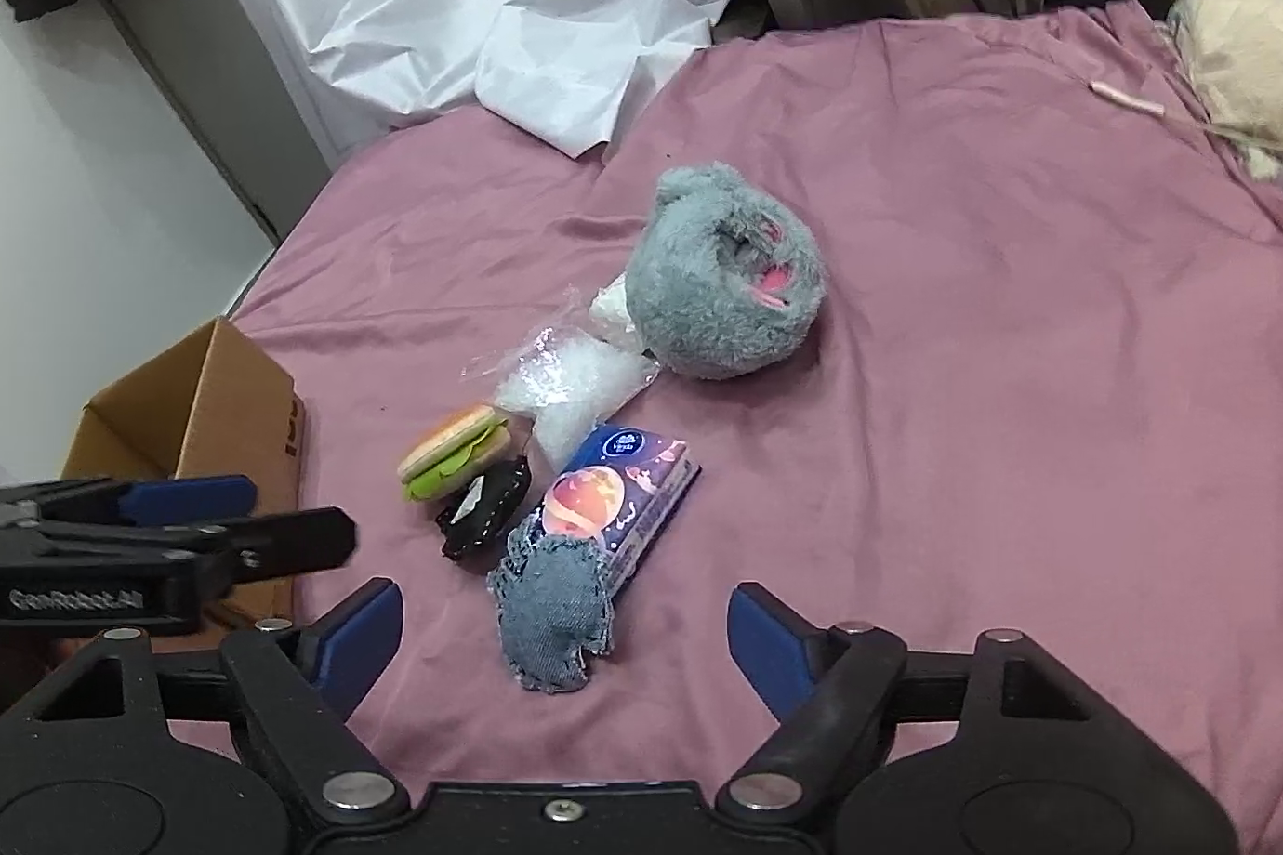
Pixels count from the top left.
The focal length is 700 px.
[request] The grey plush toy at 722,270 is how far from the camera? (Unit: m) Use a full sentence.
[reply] From the lens, the grey plush toy at 722,270 is about 0.276 m away.
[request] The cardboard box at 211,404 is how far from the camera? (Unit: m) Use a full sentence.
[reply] From the lens, the cardboard box at 211,404 is about 0.354 m away.
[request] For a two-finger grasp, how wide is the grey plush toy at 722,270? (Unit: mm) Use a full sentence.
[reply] A grasp on the grey plush toy at 722,270 requires a jaw opening of about 82 mm.
